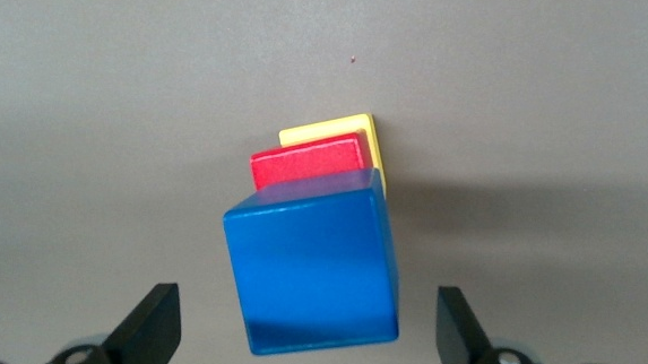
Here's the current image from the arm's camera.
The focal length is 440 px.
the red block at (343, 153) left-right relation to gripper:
Right.
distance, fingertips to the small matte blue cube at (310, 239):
39 millimetres.
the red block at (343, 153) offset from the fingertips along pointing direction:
25 millimetres.
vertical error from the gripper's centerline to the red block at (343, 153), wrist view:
51 millimetres up.
